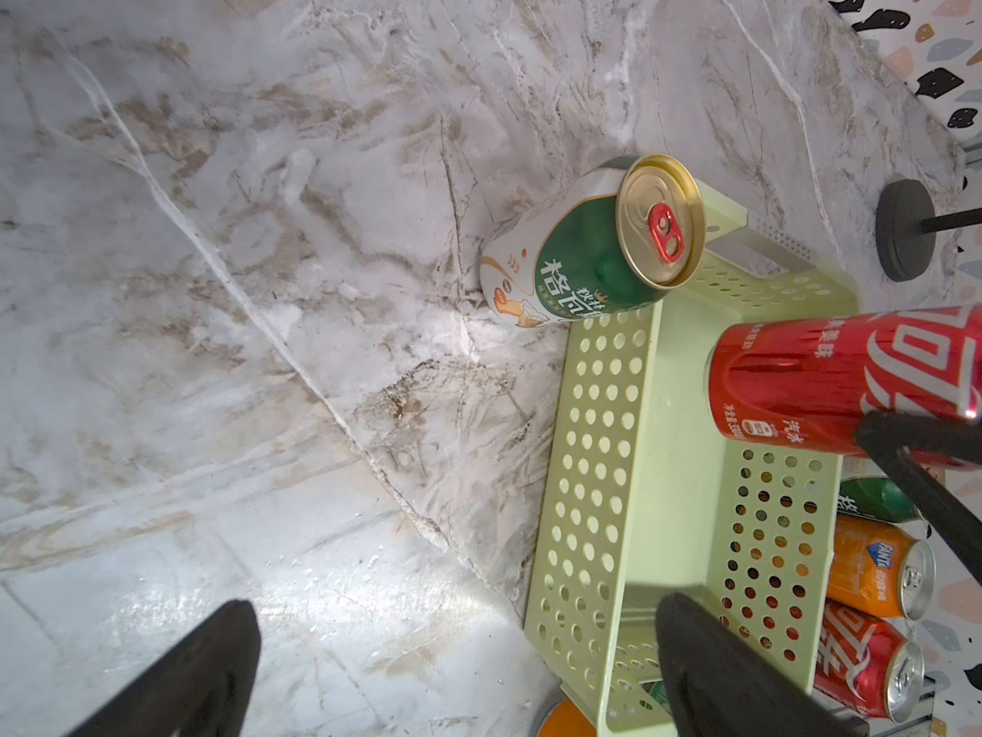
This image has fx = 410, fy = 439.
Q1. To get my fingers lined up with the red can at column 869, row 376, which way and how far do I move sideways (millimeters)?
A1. 168 millimeters right

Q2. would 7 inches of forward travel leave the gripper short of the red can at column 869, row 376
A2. no

